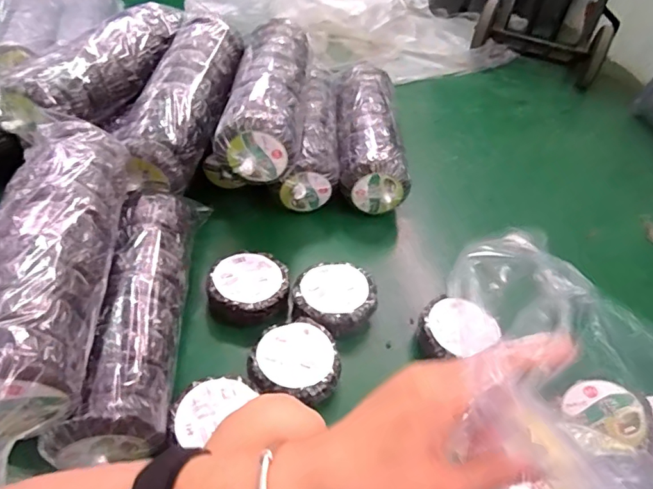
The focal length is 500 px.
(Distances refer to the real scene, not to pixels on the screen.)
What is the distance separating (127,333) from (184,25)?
984mm

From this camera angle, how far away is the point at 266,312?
1.06 m

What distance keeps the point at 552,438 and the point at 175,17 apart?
1.55 meters

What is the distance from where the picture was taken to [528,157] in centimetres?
166.5

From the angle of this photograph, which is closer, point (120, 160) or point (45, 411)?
point (45, 411)

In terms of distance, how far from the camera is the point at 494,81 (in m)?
2.01

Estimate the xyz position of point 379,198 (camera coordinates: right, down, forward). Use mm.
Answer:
(139, -122, 1317)

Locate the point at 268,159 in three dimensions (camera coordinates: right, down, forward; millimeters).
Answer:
(-133, -195, 1127)

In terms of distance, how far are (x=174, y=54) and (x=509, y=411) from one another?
4.382ft

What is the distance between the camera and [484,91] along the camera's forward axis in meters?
1.95

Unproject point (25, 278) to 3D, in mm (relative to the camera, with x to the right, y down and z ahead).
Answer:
(-438, 50, 719)

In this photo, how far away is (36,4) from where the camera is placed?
1743 millimetres

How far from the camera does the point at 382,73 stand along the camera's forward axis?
1.65m

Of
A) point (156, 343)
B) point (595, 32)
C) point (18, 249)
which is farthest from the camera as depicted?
point (595, 32)

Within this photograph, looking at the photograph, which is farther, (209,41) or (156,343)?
(209,41)

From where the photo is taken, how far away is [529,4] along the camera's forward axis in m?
2.35

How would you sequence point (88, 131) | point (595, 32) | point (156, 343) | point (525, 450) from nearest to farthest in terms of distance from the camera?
point (525, 450) < point (156, 343) < point (88, 131) < point (595, 32)

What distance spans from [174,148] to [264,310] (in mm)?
425

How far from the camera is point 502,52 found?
7.035ft

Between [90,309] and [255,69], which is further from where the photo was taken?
[255,69]

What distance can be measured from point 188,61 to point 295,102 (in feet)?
1.09

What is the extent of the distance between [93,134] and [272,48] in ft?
1.76

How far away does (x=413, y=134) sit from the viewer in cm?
163.0
